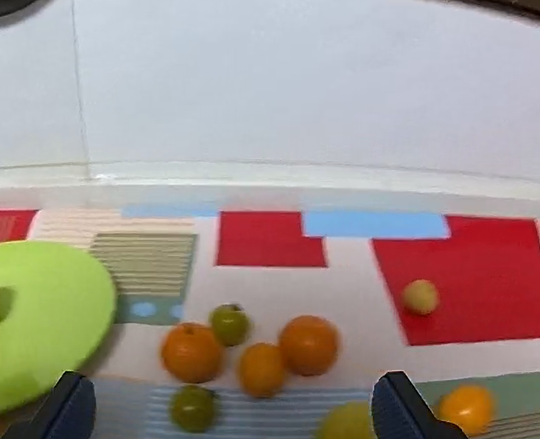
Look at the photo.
I want to know how far point (468, 163) is from the camera. I need it in cm.
Answer:
Approx. 49.2 cm.
distance camera point (411, 65)
I need it in cm.
Answer:
Approx. 44.0 cm.
Is the distance from the camera to point (404, 141) greater than the distance to point (334, 305)?
Answer:
Yes.
Judge whether point (126, 81) lies more than 20 cm away from the camera.
Answer:
Yes.
